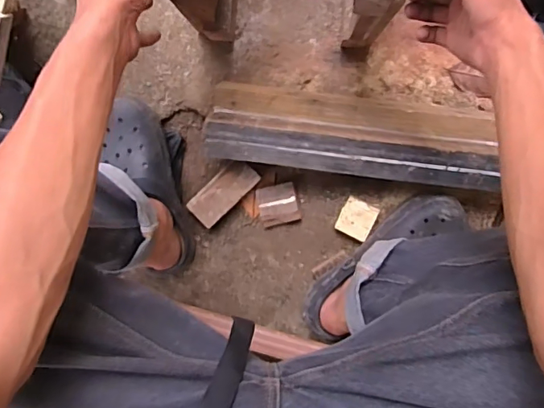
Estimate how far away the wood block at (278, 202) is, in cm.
74.8
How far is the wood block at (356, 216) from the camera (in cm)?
73.3
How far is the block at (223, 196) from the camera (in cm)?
75.2
